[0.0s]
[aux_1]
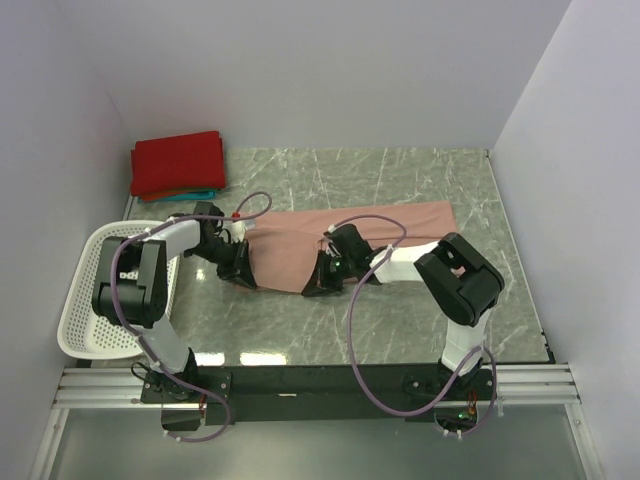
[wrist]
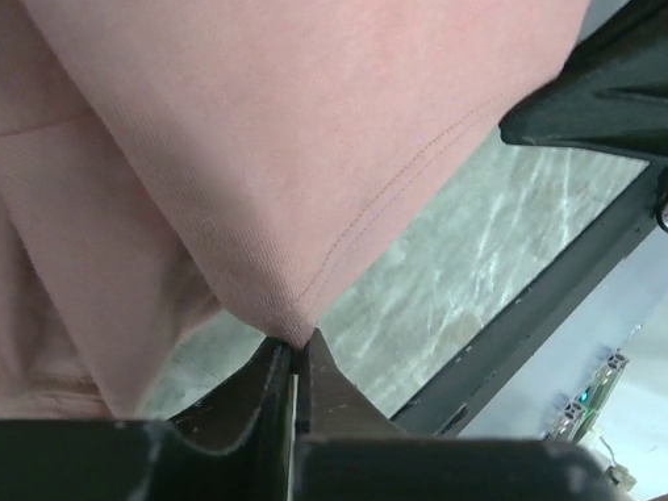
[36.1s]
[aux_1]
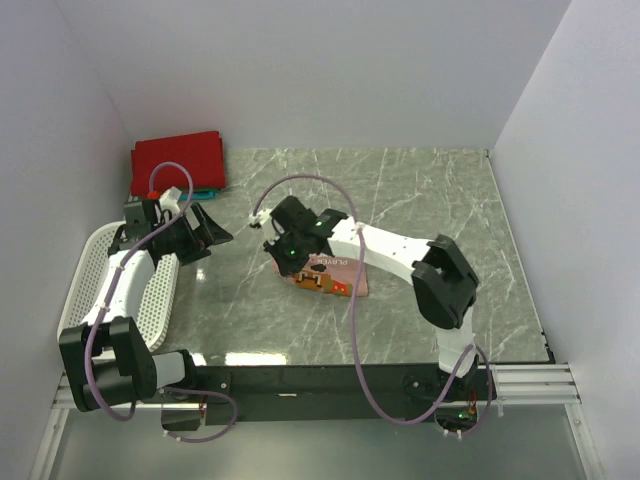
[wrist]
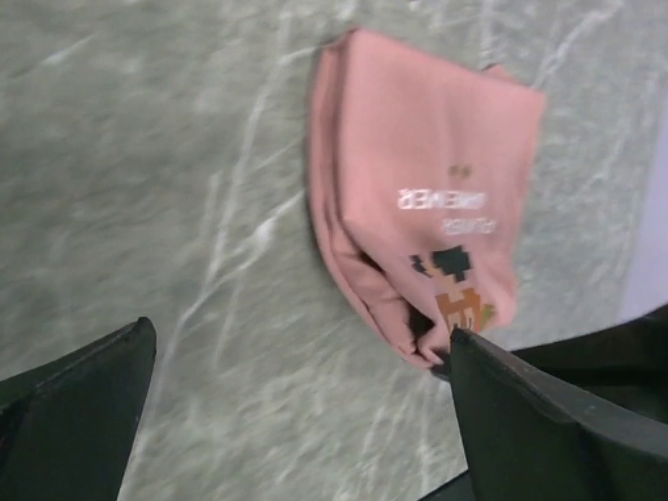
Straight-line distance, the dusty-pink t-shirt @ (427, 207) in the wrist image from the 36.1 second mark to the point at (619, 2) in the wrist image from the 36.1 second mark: 40.7 centimetres.
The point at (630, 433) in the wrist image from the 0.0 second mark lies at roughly 144.0 centimetres from the camera.
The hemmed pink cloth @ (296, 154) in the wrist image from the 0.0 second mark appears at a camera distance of 13.5 centimetres.
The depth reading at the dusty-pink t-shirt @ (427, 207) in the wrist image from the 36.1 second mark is 36.2 centimetres.
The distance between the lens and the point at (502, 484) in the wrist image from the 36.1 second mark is 10.3 centimetres.
